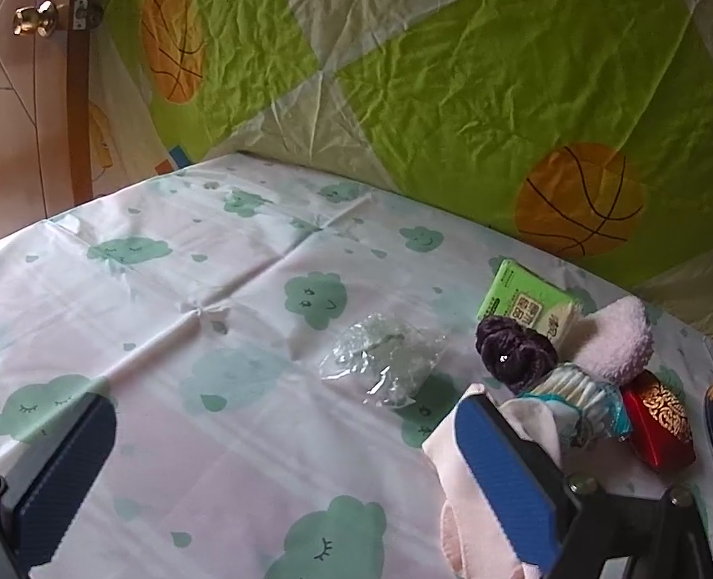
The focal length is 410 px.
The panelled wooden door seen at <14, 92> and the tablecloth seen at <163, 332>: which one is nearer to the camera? The tablecloth
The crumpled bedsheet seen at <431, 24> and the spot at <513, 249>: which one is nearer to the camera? The crumpled bedsheet seen at <431, 24>
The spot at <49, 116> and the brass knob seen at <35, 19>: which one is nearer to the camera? The brass knob seen at <35, 19>
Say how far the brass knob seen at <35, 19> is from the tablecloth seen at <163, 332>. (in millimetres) 610 millimetres
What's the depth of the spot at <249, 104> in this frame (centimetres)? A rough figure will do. 47 centimetres
